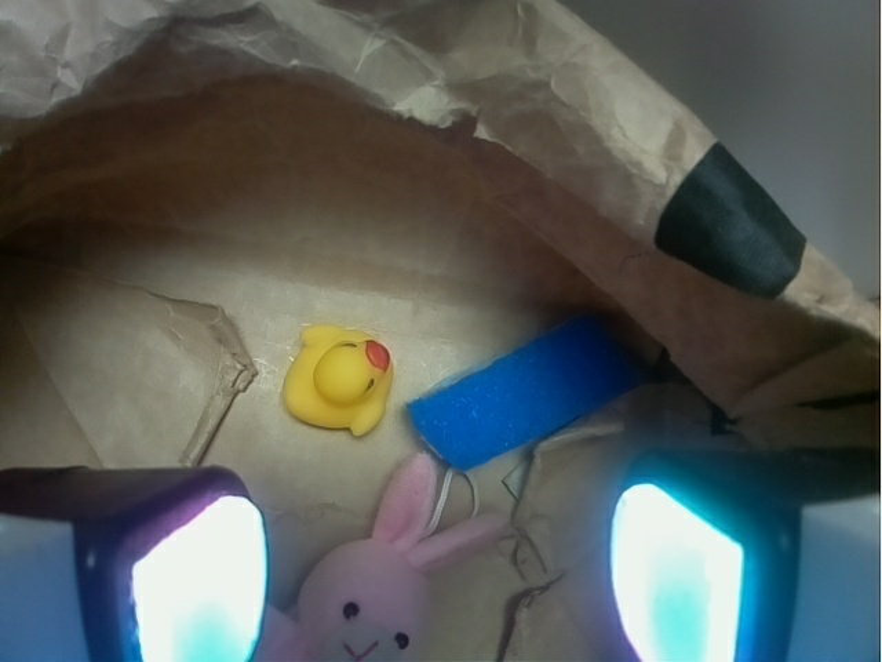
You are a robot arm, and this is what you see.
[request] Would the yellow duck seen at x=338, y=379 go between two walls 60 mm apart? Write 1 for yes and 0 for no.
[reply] 1
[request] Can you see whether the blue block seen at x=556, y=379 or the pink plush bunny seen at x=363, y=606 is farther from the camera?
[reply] The blue block
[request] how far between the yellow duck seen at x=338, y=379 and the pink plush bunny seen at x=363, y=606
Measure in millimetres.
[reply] Approximately 59 mm
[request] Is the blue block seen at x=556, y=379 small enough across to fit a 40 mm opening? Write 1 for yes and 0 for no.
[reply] 1
